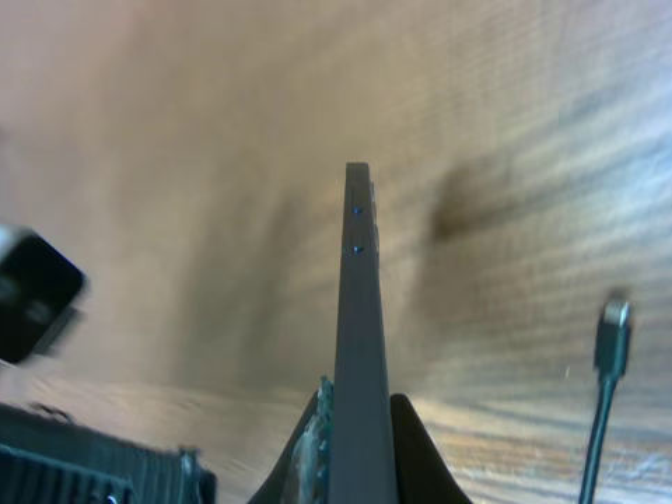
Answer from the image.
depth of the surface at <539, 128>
17.8 centimeters
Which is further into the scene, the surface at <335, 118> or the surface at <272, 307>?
The surface at <272, 307>
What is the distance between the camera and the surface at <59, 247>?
57.7 centimeters
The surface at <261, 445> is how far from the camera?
32.0 centimeters
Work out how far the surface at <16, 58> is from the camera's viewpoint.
55.6 centimeters
